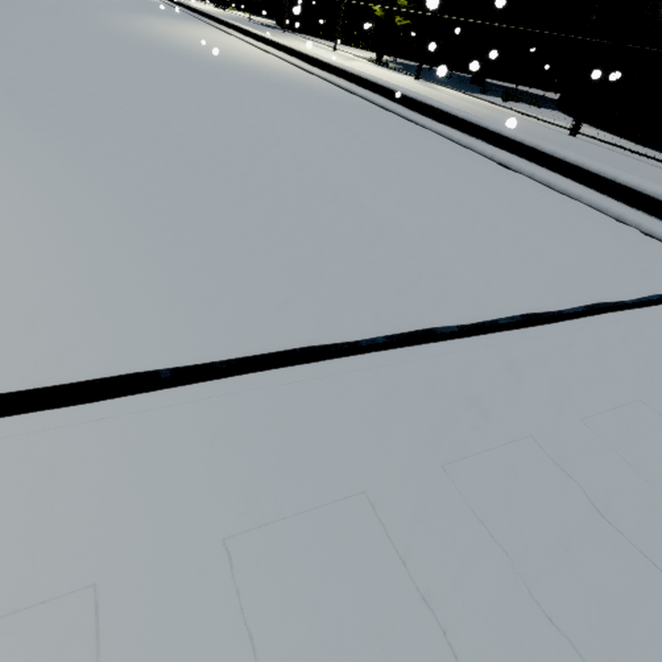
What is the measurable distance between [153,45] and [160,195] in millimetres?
7589

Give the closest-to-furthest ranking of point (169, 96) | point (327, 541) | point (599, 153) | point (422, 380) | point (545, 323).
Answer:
point (327, 541), point (422, 380), point (545, 323), point (169, 96), point (599, 153)

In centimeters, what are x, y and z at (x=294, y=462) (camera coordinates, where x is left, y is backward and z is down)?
(11, -128, 39)

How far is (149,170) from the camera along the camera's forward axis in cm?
283

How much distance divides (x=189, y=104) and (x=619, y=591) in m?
5.21

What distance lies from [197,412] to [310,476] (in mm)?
408

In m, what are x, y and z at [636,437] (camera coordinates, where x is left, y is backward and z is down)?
(-1.16, -1.70, 0.40)

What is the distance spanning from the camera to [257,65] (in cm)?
849

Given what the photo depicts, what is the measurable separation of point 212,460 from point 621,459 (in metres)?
1.43

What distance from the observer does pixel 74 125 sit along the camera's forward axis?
326cm

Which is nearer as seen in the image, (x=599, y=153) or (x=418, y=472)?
(x=418, y=472)

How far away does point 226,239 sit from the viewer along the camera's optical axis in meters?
2.26

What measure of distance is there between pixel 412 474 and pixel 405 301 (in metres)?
0.99

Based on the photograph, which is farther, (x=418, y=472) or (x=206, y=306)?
(x=206, y=306)

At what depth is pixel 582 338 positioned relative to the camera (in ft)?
7.28

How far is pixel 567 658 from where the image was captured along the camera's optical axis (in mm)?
1036

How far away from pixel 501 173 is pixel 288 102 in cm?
308

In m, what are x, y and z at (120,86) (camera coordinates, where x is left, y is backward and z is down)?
(2.43, -4.61, -2.82)

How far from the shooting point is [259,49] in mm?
11228

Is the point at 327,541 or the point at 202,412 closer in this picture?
the point at 327,541

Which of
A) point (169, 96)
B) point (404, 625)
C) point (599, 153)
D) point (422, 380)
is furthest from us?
point (599, 153)

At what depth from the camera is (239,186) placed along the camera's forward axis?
2898 millimetres

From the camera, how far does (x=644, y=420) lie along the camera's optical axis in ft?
5.89
